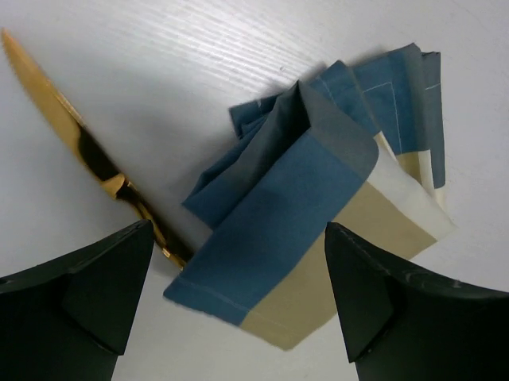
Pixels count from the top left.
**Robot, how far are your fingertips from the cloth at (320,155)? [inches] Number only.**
2.7

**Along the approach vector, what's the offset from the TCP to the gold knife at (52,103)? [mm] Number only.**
87

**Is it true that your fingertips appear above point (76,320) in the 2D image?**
yes

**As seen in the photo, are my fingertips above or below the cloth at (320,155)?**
below

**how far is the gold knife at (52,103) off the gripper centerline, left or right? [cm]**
12.1 left

